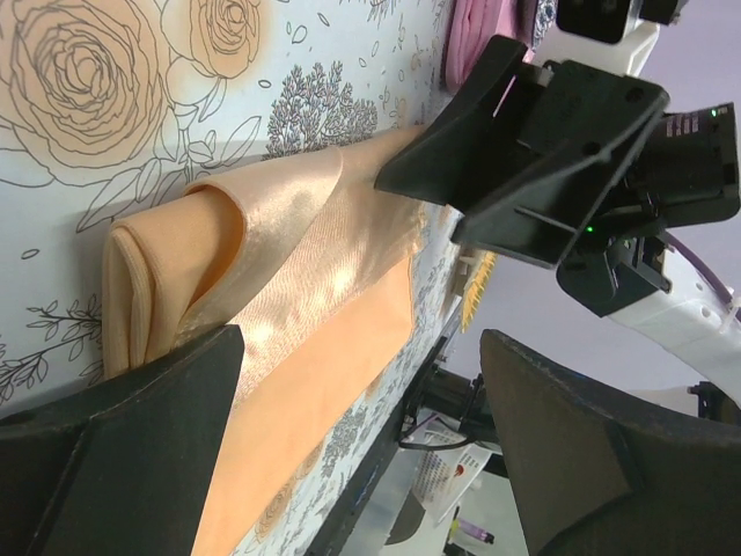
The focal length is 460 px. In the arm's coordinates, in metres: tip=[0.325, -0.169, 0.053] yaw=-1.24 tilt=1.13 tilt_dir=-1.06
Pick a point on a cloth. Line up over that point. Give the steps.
Cloth: at (479, 20)
Spot straight below the gripper: (268, 304)
Gap right in the image ≈ 0.222 m
Gap up in the image ≈ 0.052 m
Image right, in the arm's axes = (cos(yaw), sin(yaw)) = (cos(-1.24), sin(-1.24)) = (0.325, -0.946)
Image up, in the arm's axes = (-sin(yaw), cos(yaw)) = (0.946, 0.325)
Move = gap right · image right + gap up · image up = 0.222 · (0.325, -0.946) + 0.052 · (0.946, 0.325) = (0.121, -0.193) m
New position = tip + move = (0.325, -0.169) + (0.121, -0.193) = (0.446, -0.362) m
Length of the move = √(0.121² + (-0.193)²) = 0.228 m
Already lined up (within 0.02 m)? 0.228 ≥ 0.02, so no
